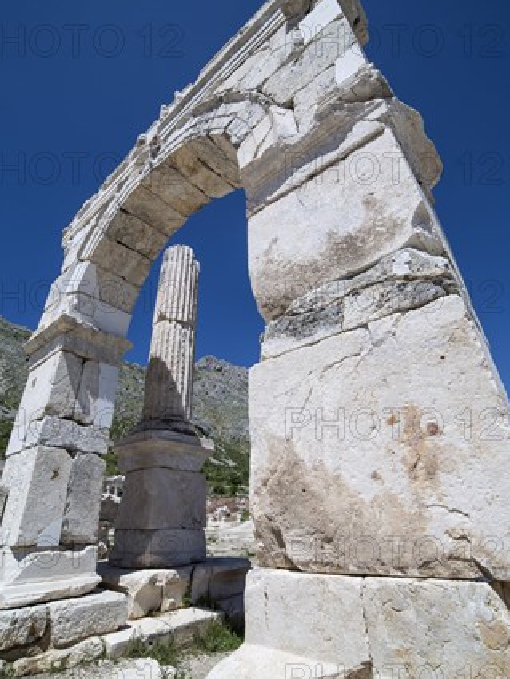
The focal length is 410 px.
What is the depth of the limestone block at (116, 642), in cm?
356.3
